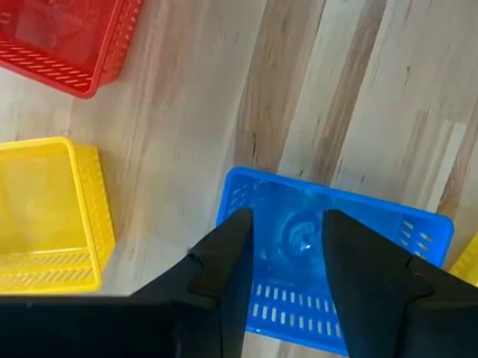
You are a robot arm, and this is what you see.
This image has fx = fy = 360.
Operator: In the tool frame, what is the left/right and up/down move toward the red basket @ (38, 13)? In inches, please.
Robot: left by 7.5 in and up by 2.8 in
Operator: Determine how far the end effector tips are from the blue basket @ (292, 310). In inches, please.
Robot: 8.2 in
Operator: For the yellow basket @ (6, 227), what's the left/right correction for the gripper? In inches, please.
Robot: left by 9.4 in
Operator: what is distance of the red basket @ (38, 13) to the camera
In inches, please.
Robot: 11.4 in
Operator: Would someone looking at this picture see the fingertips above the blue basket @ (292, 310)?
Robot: yes
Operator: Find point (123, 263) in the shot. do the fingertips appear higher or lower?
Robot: higher
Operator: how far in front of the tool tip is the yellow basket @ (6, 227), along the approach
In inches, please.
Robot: 7.3 in
